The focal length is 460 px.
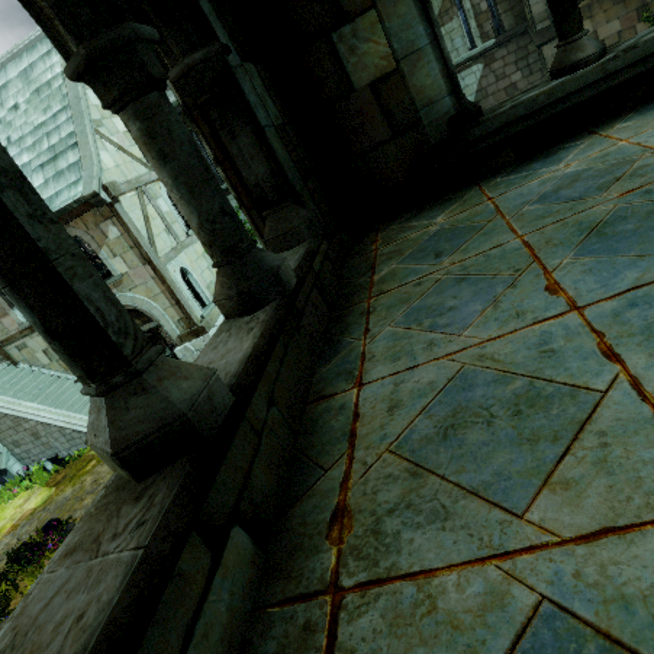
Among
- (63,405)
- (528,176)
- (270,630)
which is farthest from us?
(63,405)

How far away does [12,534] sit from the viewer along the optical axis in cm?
1487

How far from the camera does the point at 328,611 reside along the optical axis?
3.62ft

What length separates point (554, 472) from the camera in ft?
3.65

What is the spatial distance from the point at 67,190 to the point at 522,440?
18.3 metres

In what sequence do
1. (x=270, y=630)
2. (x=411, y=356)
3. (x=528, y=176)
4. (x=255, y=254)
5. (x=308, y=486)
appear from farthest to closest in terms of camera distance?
1. (x=528, y=176)
2. (x=255, y=254)
3. (x=411, y=356)
4. (x=308, y=486)
5. (x=270, y=630)

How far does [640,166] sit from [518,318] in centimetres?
141

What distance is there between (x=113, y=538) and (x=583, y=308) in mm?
1590

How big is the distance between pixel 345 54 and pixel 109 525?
3489mm

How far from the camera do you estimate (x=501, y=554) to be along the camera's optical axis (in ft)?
3.30

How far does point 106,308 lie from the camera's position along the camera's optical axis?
1246mm

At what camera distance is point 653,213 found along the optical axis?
75.5 inches

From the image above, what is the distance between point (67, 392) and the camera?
62.8 ft

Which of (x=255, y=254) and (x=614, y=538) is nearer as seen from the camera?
(x=614, y=538)

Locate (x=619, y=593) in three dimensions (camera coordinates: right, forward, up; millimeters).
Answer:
(540, 833, -490)

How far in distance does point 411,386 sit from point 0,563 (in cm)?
1657

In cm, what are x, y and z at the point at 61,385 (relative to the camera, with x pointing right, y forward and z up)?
(-1081, 1954, -238)

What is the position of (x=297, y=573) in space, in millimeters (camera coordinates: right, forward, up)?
(-74, 1243, -655)

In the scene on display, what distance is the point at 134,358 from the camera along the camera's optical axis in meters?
1.27

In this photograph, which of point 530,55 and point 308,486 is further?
point 530,55

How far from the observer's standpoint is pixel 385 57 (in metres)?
3.44

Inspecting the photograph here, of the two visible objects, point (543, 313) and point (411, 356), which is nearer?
point (543, 313)

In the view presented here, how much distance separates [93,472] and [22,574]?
12.8 ft
